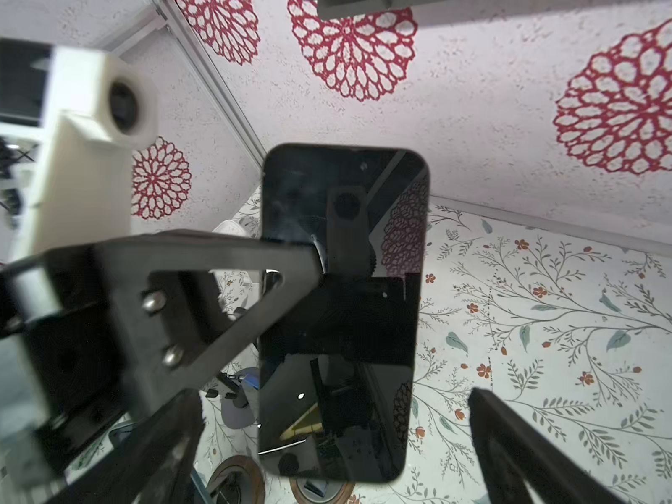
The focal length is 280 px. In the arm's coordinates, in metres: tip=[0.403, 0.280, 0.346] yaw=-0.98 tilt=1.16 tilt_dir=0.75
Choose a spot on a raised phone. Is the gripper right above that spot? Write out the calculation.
Raised phone: pixel (341, 315)
Spot straight below the gripper: (374, 430)
Error right in the image ≈ -0.003 m
Error up in the image ≈ 0.038 m
Image right, in the arm's axes = (cos(yaw), sin(yaw)) = (cos(-0.98), sin(-0.98)) = (0.557, -0.830)
Image up, in the arm's axes = (-sin(yaw), cos(yaw)) = (0.830, 0.557)
Move = error right × image right + error up × image up = -0.003 × (0.557, -0.830) + 0.038 × (0.830, 0.557) = (0.030, 0.024) m
Goal = tip + move = (0.403, 0.280) + (0.030, 0.024) = (0.433, 0.304) m
Distance to move = √(0.030² + 0.024²) = 0.038 m
Lined up (within 0.02 m)? 0.038 ≥ 0.02, so no
